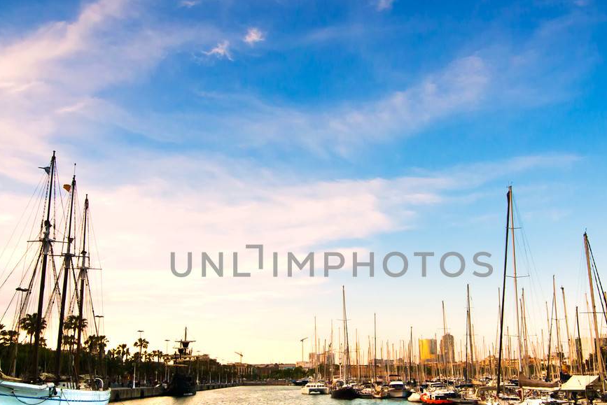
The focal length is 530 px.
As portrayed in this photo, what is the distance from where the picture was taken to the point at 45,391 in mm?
55050

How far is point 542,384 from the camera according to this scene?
5730cm

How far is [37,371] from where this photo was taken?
56267 millimetres

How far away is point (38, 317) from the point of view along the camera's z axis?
56428 millimetres

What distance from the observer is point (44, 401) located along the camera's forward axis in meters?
55.1

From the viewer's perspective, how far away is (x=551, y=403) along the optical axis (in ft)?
148
